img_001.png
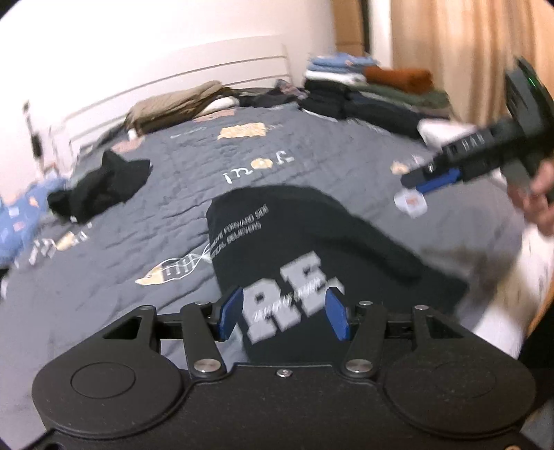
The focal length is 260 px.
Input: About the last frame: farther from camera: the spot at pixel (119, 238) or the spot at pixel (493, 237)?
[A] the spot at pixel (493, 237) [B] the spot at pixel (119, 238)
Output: [B]
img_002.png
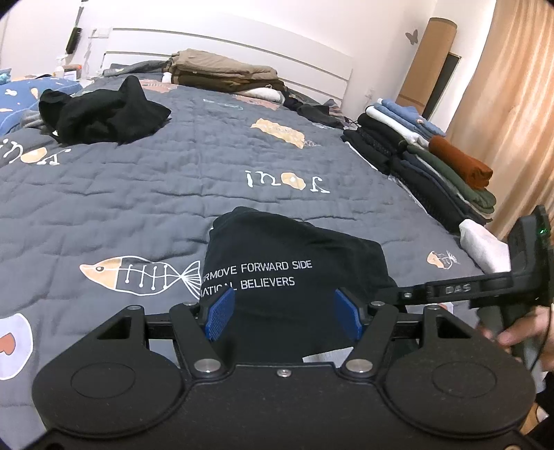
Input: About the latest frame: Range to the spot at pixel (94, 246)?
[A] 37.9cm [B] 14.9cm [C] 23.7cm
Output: [C]
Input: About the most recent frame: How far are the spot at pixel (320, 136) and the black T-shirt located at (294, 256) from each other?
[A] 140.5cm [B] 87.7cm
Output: [B]
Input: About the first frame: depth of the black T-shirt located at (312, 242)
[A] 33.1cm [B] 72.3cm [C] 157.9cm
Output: [A]
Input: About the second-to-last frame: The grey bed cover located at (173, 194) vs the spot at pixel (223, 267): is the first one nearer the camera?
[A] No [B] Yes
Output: [A]
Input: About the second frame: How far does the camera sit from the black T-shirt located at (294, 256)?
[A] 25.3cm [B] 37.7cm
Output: [A]
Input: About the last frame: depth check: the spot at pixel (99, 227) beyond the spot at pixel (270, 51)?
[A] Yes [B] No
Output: [B]
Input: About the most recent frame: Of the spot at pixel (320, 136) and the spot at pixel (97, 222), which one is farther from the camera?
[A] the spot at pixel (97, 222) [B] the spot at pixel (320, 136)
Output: [B]
